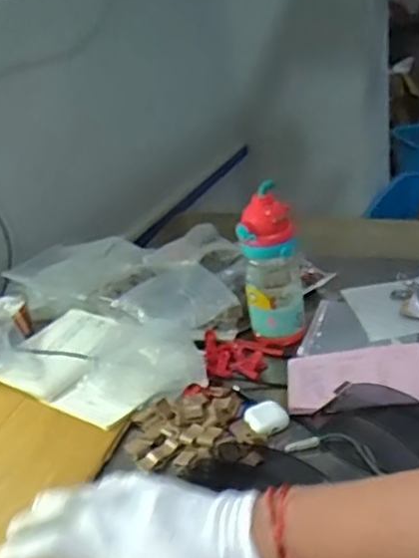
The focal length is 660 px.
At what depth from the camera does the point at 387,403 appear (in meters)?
0.73

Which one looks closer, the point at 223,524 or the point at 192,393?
the point at 223,524

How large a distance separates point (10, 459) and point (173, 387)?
203mm

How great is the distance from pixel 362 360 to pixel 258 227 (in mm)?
216

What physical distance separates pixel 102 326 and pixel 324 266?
0.35 metres

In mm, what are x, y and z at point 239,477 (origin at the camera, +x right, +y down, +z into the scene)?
(32, 214, 691)

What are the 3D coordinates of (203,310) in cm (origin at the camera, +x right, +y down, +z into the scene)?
(-0.8, 4.3, 88.4)

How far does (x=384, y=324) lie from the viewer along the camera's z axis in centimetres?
88.3

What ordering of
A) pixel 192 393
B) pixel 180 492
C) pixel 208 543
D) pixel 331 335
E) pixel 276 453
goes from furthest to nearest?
pixel 331 335
pixel 192 393
pixel 276 453
pixel 180 492
pixel 208 543

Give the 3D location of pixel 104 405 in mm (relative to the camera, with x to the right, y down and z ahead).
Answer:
(-129, 156, 814)

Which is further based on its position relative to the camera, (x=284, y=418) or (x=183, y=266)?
(x=183, y=266)

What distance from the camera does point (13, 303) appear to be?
1.01m

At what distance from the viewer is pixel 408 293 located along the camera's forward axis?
94.1 centimetres

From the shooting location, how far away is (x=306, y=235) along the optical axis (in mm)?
1770

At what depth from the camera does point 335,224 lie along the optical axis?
1729 mm

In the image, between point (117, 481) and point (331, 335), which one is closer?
point (117, 481)

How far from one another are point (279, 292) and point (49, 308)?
1.256ft

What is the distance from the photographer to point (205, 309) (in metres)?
0.89

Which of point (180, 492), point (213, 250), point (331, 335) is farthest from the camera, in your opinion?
point (213, 250)

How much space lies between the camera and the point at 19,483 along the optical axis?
0.72m

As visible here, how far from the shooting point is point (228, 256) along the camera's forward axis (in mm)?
1002

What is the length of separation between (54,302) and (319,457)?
1.721 feet

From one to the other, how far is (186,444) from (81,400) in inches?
6.48
